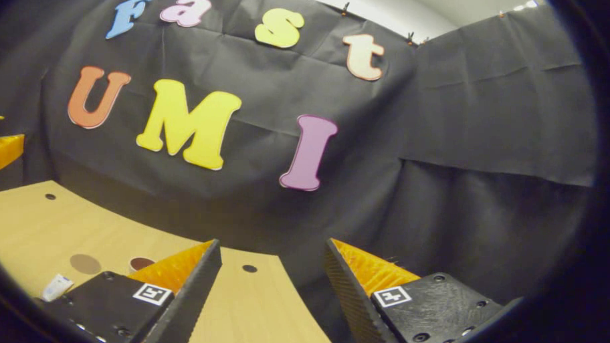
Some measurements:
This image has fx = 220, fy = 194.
1. What's the 3D distance point 403,31 to point 328,85, in mm? No need to be exact. Leave out the unit.
883
2. What depth would a depth sensor at the camera report for point 357,140, in mm? No need to be exact. Leave out the unit.
928
3. How far from the camera would you say point 328,85 is, in mm? No need to be exact. Leave out the unit.
876
4. Depth reading at point 423,92, in mm? No need to be exact. Leave out the unit.
962
5. What's the spatial distance between point 357,140 and point 423,92, in mm? No need to be exact. Leave out the unit.
522
